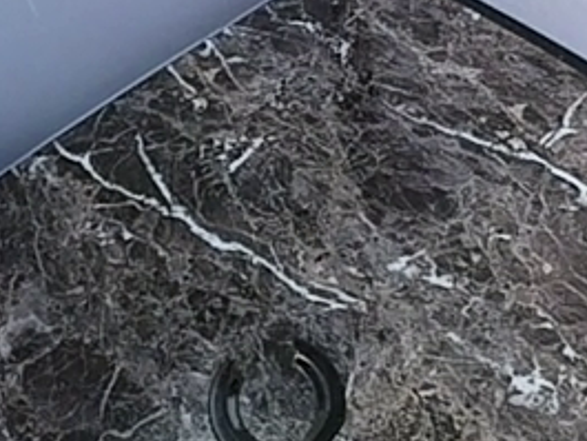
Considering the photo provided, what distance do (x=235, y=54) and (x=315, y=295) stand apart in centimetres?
25.0

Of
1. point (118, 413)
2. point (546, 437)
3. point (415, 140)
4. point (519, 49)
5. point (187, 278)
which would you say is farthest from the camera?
point (519, 49)

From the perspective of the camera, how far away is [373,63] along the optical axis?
0.613 metres

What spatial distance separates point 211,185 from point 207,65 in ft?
0.445

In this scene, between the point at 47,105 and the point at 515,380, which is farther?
the point at 47,105

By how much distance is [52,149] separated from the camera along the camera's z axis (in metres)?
0.592

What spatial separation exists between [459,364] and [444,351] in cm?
1.3

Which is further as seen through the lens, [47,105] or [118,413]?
[47,105]

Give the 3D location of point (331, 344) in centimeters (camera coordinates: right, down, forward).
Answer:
(2.4, 7.6, 46.5)

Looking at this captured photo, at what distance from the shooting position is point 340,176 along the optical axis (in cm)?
54.4

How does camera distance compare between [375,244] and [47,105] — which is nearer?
[375,244]

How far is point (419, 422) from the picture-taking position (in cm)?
42.8

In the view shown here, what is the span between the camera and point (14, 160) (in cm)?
65.2

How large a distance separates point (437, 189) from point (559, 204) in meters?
0.087

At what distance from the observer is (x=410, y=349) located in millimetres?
456

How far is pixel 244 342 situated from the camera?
47.1 centimetres

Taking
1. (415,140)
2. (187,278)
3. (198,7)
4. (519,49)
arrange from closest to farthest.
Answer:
(187,278)
(415,140)
(519,49)
(198,7)

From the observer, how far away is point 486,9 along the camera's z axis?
2.113 ft

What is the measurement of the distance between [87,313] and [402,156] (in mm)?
249

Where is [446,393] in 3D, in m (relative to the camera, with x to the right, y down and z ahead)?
(0.092, 0.101, 0.436)

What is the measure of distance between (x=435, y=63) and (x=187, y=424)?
0.348 m

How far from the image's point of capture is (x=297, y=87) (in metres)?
0.604

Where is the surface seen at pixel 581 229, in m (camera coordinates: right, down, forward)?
(0.197, 0.007, 0.495)
